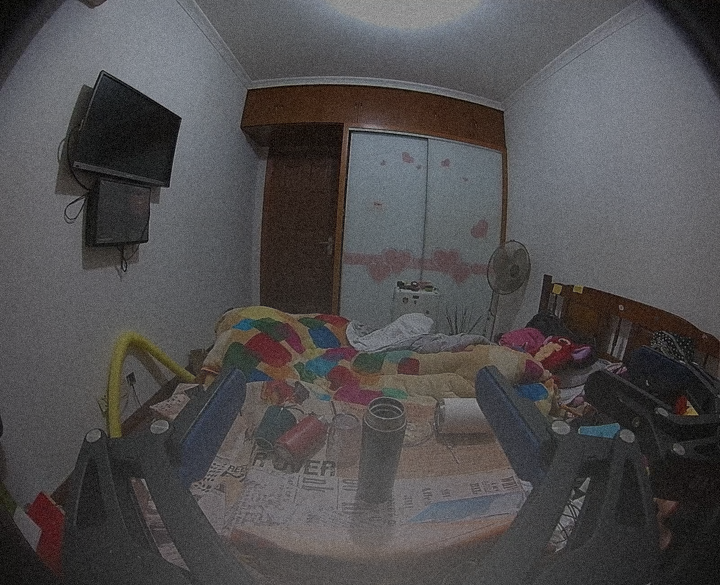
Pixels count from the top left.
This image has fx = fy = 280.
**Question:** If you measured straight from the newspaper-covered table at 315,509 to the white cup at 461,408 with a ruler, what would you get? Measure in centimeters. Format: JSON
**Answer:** {"value_cm": 36.5}

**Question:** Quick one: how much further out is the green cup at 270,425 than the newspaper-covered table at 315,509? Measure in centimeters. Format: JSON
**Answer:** {"value_cm": 13.6}

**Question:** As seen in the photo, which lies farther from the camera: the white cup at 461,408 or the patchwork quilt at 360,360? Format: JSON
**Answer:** {"value": "patchwork quilt"}

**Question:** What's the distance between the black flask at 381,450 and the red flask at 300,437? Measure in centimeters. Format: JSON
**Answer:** {"value_cm": 20.7}

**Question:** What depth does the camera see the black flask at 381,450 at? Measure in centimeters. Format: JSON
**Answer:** {"value_cm": 34.5}

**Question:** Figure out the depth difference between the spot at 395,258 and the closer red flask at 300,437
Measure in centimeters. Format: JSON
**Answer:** {"value_cm": 195.6}

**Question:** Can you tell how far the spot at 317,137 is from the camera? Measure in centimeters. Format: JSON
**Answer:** {"value_cm": 254.1}

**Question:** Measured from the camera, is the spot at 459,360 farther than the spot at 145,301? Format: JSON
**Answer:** {"value": false}

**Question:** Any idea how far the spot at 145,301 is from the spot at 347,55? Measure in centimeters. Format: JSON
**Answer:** {"value_cm": 232.7}

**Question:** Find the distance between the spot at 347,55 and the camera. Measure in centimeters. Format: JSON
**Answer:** {"value_cm": 167.0}

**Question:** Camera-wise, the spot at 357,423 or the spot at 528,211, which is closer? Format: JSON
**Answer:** {"value": "spot at 357,423"}

